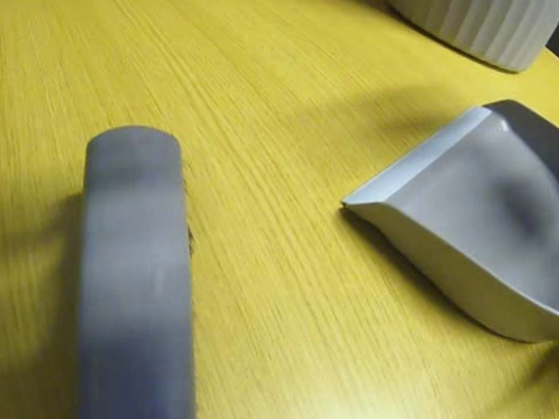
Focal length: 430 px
<question>I'd like to know how much farther the point at <440, 176> is than the grey broom handle at <136, 337> from where the camera is. Give it in cm.</question>
<answer>13.8 cm</answer>
<question>What's the depth of the point at <401, 248> in this frame? Give it in cm.</question>
<answer>20.9 cm</answer>
<question>which of the point at <167, 54> and the point at <223, 131> does the camera see from farther away</question>
<answer>The point at <167, 54></answer>
<question>How far off is the point at <286, 186> from whoever took this picture? Give it in cm.</question>
<answer>22.2 cm</answer>
<question>Estimate the distance from the camera to the point at <214, 337>. Give it in cm.</question>
<answer>16.6 cm</answer>
<question>distance between the grey broom handle at <136, 337> and the point at <286, 186>? Give it in cm.</question>
<answer>13.0 cm</answer>
